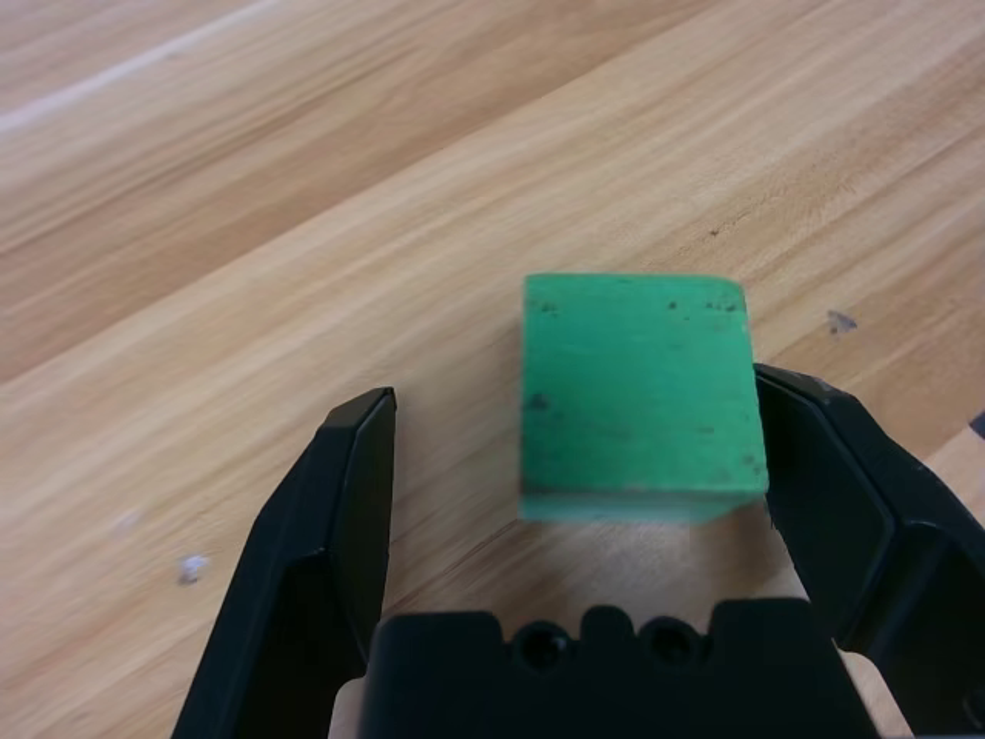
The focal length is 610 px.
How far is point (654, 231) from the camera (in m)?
0.162
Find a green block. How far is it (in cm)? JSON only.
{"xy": [641, 407], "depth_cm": 10.5}
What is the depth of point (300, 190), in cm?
16.7
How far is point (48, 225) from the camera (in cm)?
16.2
